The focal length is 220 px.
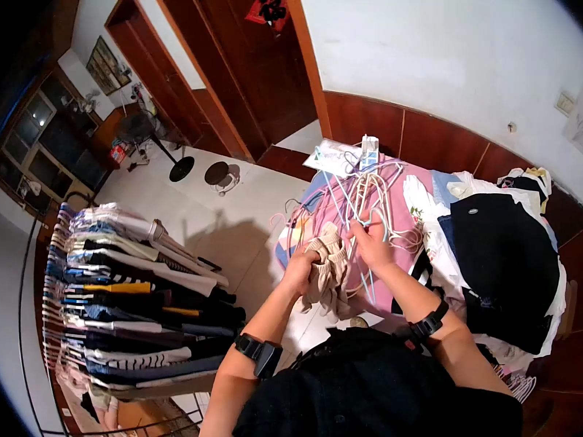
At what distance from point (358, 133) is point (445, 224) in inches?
27.69

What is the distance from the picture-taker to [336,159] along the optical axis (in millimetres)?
893

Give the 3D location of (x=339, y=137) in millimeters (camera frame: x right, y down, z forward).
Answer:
(266, -458, 1190)

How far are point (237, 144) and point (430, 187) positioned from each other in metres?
1.693

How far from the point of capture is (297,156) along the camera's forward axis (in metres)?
2.247

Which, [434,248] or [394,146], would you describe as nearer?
[434,248]

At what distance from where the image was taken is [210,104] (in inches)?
62.13

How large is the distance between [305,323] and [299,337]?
0.097 m

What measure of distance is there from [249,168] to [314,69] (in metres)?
1.403

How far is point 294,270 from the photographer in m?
0.419

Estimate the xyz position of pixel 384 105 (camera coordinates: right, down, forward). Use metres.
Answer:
(0.404, -0.511, 0.844)

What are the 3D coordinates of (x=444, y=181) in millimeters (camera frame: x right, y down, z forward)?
(597, -155, 726)

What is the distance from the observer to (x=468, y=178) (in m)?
0.662

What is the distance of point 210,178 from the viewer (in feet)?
6.863

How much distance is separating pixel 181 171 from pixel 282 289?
2.666 meters

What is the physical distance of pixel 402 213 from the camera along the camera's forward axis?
0.752 m

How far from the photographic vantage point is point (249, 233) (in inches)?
75.42

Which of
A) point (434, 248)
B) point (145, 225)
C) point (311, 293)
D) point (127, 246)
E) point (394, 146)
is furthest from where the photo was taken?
point (394, 146)

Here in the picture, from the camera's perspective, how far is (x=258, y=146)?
7.065ft

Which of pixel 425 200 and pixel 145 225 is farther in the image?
pixel 145 225

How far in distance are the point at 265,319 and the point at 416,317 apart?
285 millimetres

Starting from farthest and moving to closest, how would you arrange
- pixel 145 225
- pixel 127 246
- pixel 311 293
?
pixel 145 225 → pixel 127 246 → pixel 311 293

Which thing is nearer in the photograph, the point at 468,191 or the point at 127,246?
the point at 468,191
